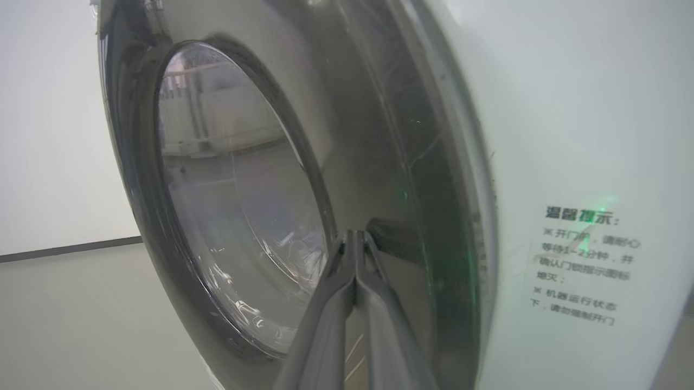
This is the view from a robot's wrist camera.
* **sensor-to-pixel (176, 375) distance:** 23.3 in
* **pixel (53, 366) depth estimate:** 24.1 in
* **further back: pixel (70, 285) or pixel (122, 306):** pixel (70, 285)
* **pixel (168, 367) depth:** 24.3 in
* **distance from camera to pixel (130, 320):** 30.4 in
